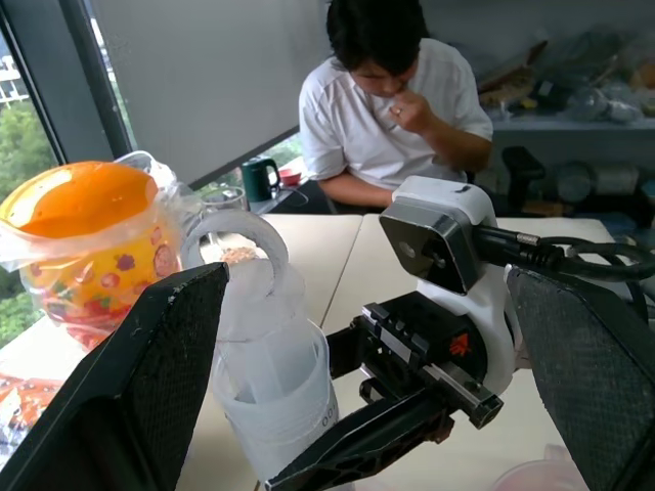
(1) The point at (105,235): more than 60 cm from the lens or not? Write 1 for yes and 0 for no.
Solution: 0
(2) please estimate depth for the point at (40,355)
(Unit: centimeters)
Solution: It's 48.7 cm away.
(3) What's the z-distance of the point at (255,435) from the camera? (Unit: centimeters)
Solution: Estimated at 14.5 cm.
(4) What distance separates the point at (244,373) from the point at (348,442)? (Unit: centimeters)
Solution: About 4.6 cm.
(5) distance from camera to the point at (22,235)? (Unit: centimeters)
Solution: I'd estimate 36.3 cm.
(6) Is the point at (350,181) less than 70 cm away from where the picture was taken? Write 1 for yes and 0 for no.
Solution: 0
